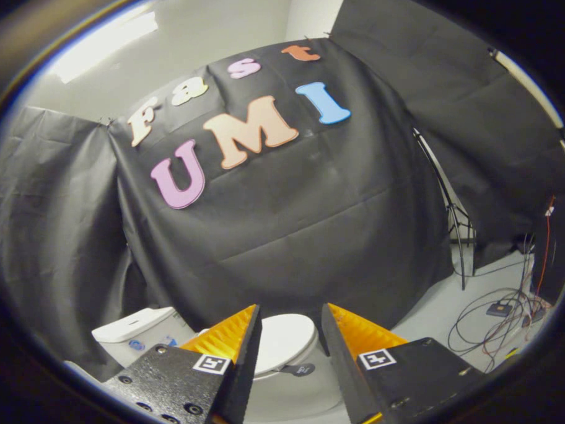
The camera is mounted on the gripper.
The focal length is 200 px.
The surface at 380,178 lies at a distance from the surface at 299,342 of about twenty-five inches.
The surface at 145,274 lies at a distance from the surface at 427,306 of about forty-seven inches.
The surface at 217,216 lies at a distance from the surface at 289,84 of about thirty inches.
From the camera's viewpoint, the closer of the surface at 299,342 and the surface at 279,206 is the surface at 299,342.
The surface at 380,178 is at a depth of twenty-six inches.
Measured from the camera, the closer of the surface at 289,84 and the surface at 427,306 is the surface at 427,306.
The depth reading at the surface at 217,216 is twenty-nine inches.
